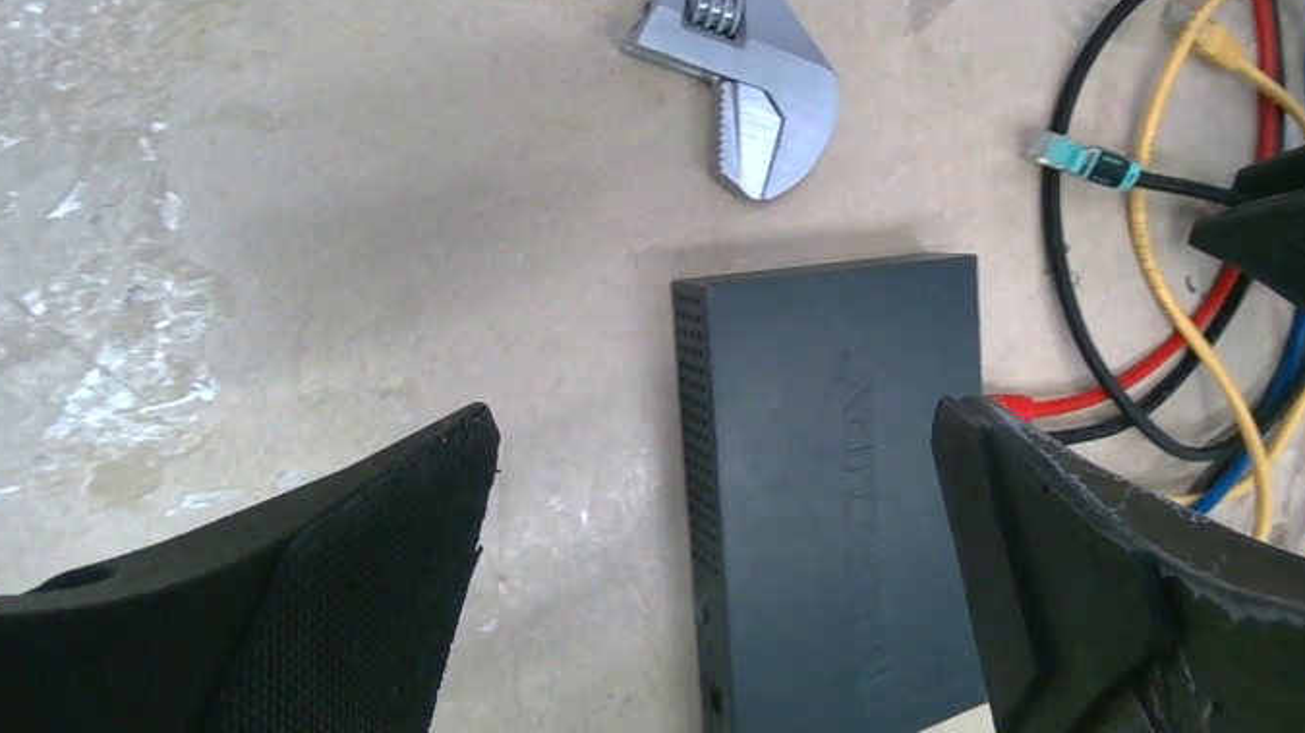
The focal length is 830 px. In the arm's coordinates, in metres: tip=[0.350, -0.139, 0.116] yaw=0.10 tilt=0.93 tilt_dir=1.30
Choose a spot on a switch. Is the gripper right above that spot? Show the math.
Switch: pixel (822, 482)
Going straight down, the gripper lands at: (582, 358)
Error right in the image ≈ 0.069 m
Error up in the image ≈ -0.038 m
Image right, in the arm's axes = (cos(yaw), sin(yaw)) = (cos(0.10), sin(0.10)) = (0.995, 0.100)
Image up, in the arm's axes = (-sin(yaw), cos(yaw)) = (-0.100, 0.995)
Move = error right × image right + error up × image up = 0.069 × (0.995, 0.100) + (-0.038) × (-0.100, 0.995) = (0.072, -0.031) m
Goal = tip + move = (0.350, -0.139) + (0.072, -0.031) = (0.422, -0.170) m
Distance to move = √(0.072² + (-0.031)²) = 0.078 m
Lined up (within 0.02 m)? 0.078 ≥ 0.02, so no
